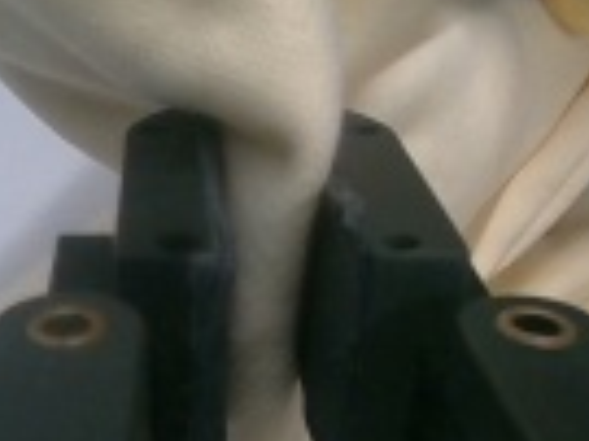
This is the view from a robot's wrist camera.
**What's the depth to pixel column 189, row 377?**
3.3 inches.

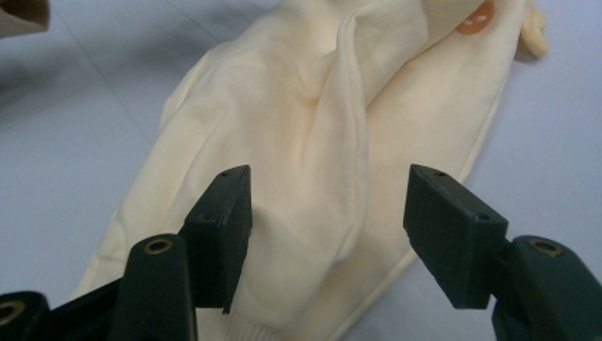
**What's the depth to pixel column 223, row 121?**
6.0 inches.

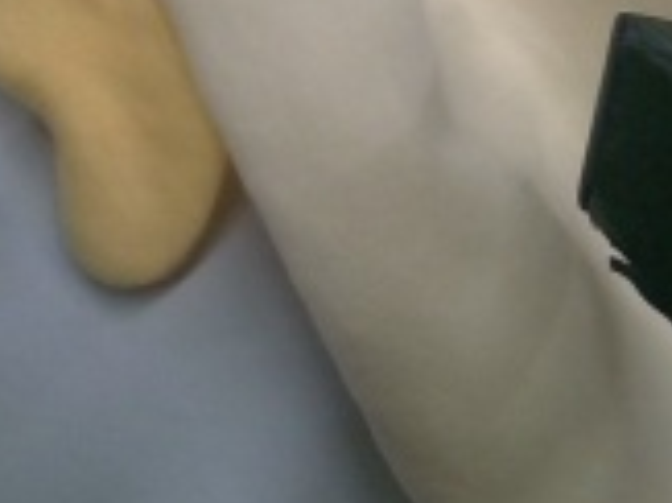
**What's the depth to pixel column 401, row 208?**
4.2 inches.

